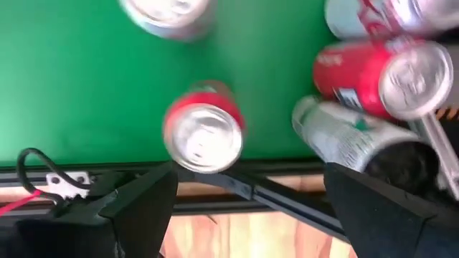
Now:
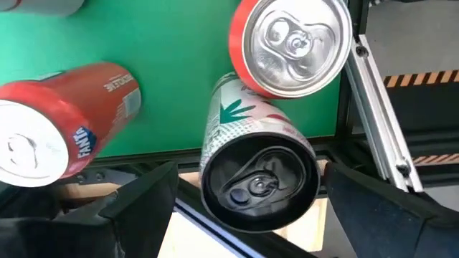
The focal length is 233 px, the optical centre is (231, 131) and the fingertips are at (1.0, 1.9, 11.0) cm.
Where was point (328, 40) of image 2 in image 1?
[429, 83]
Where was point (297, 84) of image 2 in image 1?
[405, 109]
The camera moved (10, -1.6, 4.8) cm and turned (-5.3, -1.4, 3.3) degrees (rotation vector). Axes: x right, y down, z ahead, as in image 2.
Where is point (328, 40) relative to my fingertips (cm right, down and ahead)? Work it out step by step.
Match in image 1: (429, 83)
Lens distortion: small
With the camera's turn undone = (429, 83) rotated by (5.3, 1.4, -3.3) degrees = (441, 47)
Disparity in x = 441 − 328 = 113 px
Pixels from centre = 441 − 231 = 210 px
Depth = (focal length × move right − pixels from centre × move ahead) ÷ disparity = (233 × 10 − 210 × 4.8) ÷ 113 = (2330 − 1008) ÷ 113 = 1322 ÷ 113 = 11.7 cm
Right of the camera = (x − centre x) × depth ÷ focal length = (328 − 231) × 11.7 ÷ 233 = 4.9 cm
Down from the camera = (y − centre y) × depth ÷ focal length = (40 − 131) × 11.7 ÷ 233 = -4.6 cm
From the fingertips = (right, down, depth) − fingertips = (4.9, -4.6, 11.7) − (1.0, 1.9, 11.0) = (3.9, -6.5, 0.7) cm
If I closed now, would that point be between the fingertips? no
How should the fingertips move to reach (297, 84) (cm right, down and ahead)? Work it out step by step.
Match in image 1: (405, 109)
Lens distortion: small
With the camera's turn undone = (405, 109) rotated by (5.3, 1.4, -3.3) degrees = (415, 76)
Disparity in x = 415 − 297 = 118 px
Pixels from centre = 415 − 231 = 184 px
Depth = (focal length × move right − pixels from centre × move ahead) ÷ disparity = (233 × 10 − 184 × 4.8) ÷ 118 = (2330 − 883.2) ÷ 118 = 1446.8 ÷ 118 = 12.3 cm
Right of the camera = (x − centre x) × depth ÷ focal length = (297 − 231) × 12.3 ÷ 233 = 3.5 cm
Down from the camera = (y − centre y) × depth ÷ focal length = (84 − 131) × 12.3 ÷ 233 = -2.5 cm
From the fingertips = (right, down, depth) − fingertips = (3.5, -2.5, 12.3) − (1.0, 1.9, 11.0) = (2.5, -4.4, 1.3) cm
If I closed now, would that point be between the fingertips? no
